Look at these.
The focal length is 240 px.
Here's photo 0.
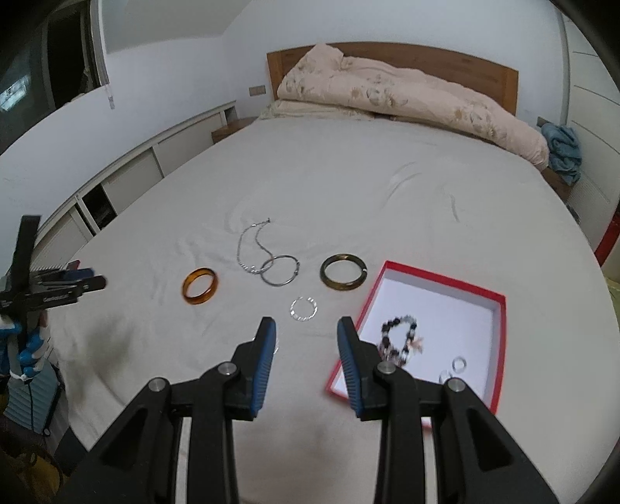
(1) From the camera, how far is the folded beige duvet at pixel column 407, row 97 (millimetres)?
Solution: 928
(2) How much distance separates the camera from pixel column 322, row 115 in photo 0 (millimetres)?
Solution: 1197
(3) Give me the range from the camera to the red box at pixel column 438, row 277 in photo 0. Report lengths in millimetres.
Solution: 310
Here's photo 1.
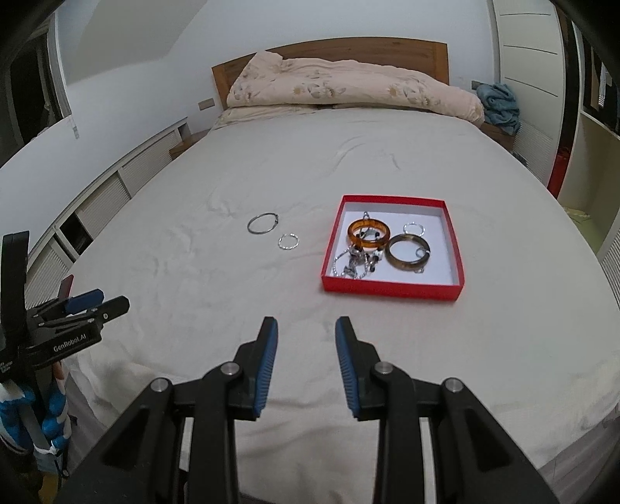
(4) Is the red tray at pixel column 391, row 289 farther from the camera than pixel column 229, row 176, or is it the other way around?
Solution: pixel column 229, row 176
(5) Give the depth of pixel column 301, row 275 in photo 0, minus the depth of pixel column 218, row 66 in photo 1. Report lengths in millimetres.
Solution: -963
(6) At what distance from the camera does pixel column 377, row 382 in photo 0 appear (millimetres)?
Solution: 73
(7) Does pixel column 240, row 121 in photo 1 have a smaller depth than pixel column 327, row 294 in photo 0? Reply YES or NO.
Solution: NO
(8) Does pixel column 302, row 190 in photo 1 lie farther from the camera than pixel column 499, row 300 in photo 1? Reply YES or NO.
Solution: YES
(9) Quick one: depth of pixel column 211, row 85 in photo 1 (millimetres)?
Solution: 1525
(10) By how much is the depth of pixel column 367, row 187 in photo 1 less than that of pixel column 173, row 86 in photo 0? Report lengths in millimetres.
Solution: 618
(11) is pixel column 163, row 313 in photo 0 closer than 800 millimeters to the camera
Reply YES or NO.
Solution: YES
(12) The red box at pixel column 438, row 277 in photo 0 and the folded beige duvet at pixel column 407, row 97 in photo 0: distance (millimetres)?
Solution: 1109
